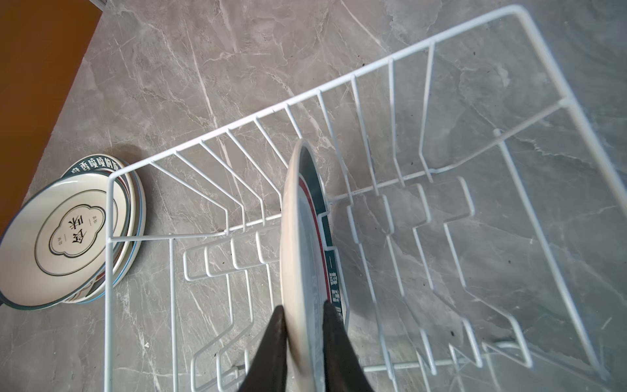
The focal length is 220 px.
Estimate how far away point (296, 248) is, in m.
0.086
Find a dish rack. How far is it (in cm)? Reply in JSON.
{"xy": [480, 353], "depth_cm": 19.3}
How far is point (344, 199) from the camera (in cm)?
25.2
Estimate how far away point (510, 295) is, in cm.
19.4
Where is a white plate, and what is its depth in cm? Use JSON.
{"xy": [53, 237], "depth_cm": 34.2}
